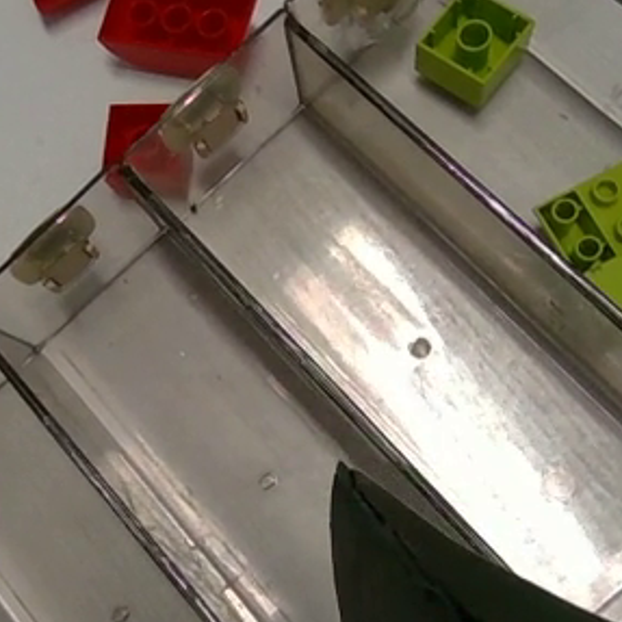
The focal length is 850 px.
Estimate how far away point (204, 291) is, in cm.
35.4
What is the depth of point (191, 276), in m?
0.357
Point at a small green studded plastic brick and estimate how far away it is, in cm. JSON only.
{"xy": [475, 44], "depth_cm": 33.4}
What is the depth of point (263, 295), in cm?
34.8
